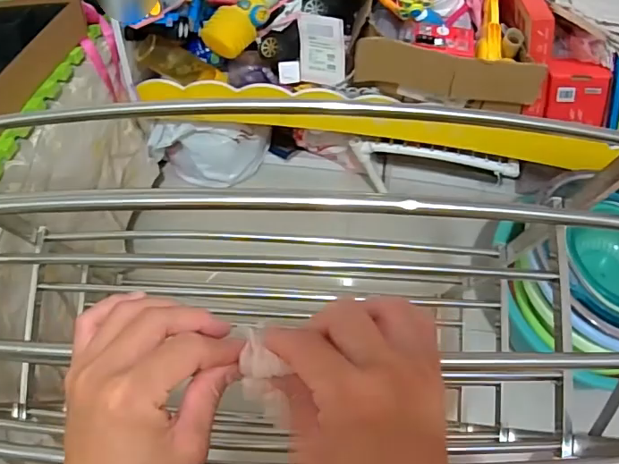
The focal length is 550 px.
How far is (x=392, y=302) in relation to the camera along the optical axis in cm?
26.3

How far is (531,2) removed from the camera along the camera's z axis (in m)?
0.88

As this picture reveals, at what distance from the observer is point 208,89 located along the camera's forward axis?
1.02 metres

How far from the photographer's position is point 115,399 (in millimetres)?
216

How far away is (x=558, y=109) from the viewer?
100.1 cm

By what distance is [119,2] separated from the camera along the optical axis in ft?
3.07

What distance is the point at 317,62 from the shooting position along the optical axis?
1044 mm

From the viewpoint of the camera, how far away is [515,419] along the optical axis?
0.58m

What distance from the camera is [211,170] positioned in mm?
1276
